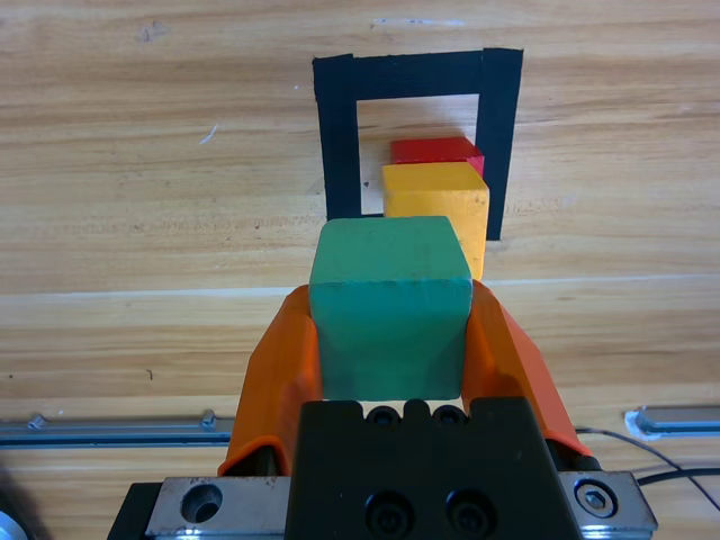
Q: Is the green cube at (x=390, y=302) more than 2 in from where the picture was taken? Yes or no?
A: Yes
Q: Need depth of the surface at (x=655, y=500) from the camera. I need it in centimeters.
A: 38.2 cm
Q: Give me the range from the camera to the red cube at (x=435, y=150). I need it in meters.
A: 0.214 m
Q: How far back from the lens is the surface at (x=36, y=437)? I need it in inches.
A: 13.0 in
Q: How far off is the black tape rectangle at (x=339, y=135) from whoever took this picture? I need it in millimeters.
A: 234 mm
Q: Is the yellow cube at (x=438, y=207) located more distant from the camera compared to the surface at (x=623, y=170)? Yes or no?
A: No
